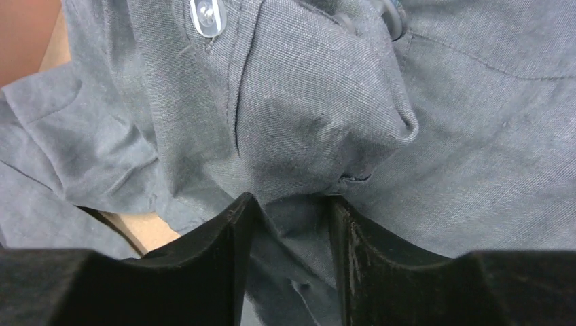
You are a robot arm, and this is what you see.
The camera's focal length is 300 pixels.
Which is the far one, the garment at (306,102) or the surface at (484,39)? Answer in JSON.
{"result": "surface at (484,39)"}
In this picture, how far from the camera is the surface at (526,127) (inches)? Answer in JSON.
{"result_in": 4.5}
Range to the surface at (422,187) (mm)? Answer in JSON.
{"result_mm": 128}
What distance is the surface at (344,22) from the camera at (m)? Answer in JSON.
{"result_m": 0.088}
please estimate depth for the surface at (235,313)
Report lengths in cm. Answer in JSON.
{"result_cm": 10.7}
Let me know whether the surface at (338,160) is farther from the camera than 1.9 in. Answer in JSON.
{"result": true}
